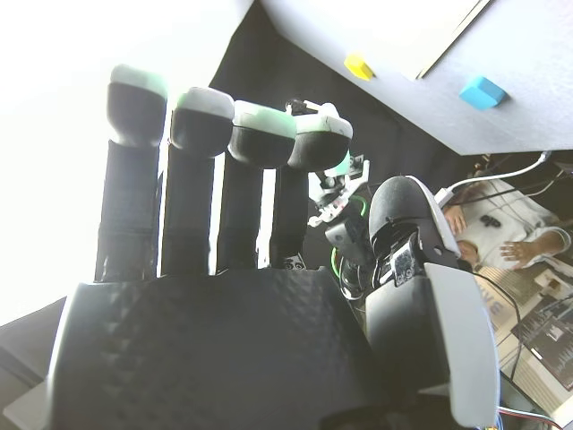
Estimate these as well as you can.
does point x=486, y=89 sit further than 20cm away from the lens
(Y/N) Y
